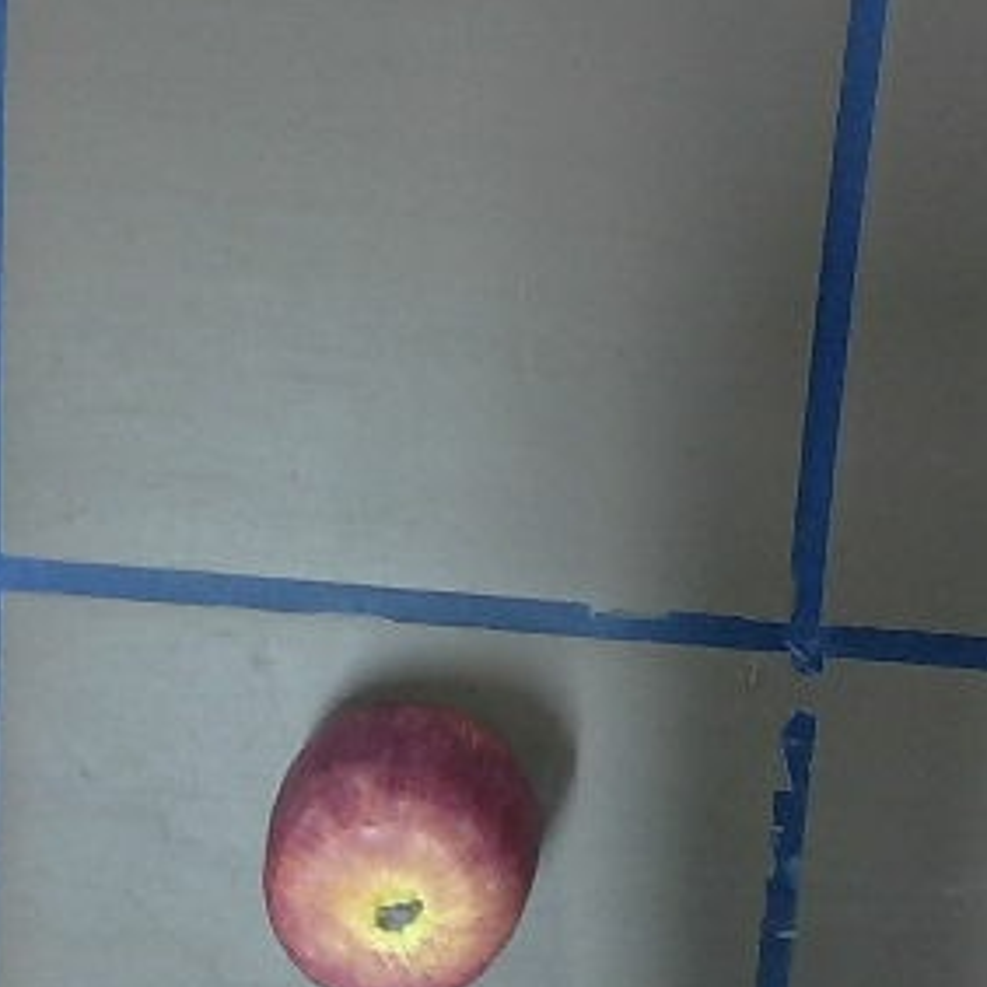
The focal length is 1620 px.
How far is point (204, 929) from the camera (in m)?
0.491
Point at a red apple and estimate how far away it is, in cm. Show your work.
Position in the image: (407, 820)
Edges: (272, 836), (535, 874)
Apparent span = sqrt((535 - 272)**2 + (874 - 836)**2) = 266 px
True span ~ 7.0 cm
Distance = focal length * true span / apparent span = 1620 * 7.0 / 266 = 42.6 cm
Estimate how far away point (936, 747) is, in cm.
48.0
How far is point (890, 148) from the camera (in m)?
0.450
